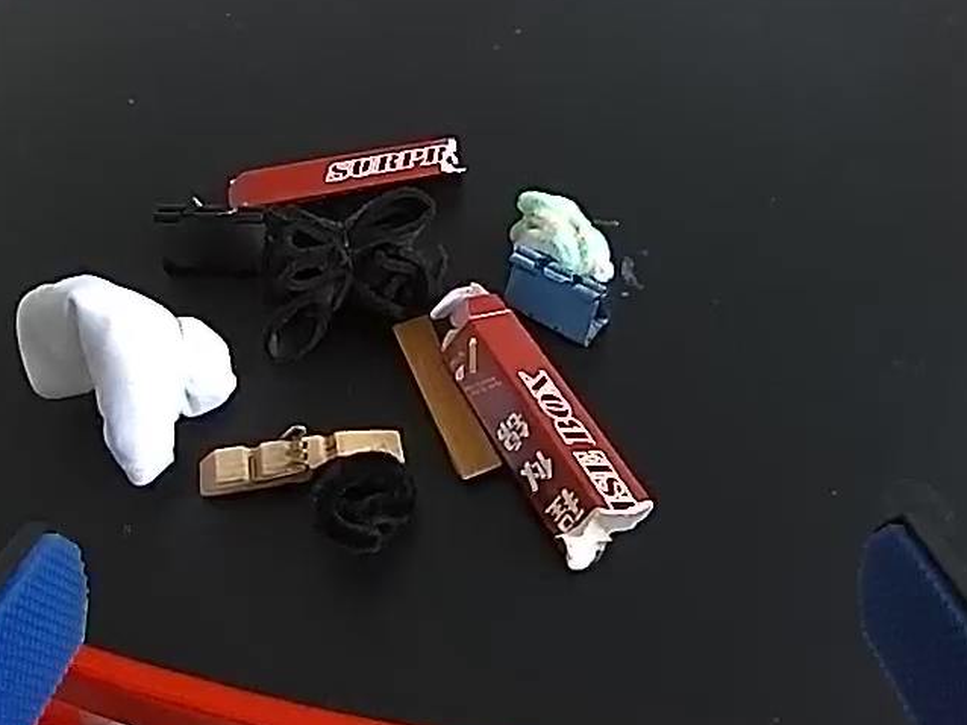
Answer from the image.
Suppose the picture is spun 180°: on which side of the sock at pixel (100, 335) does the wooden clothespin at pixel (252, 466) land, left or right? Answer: left
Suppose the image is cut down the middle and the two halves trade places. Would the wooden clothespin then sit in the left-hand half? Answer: no
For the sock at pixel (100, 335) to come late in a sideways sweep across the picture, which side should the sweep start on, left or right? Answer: right
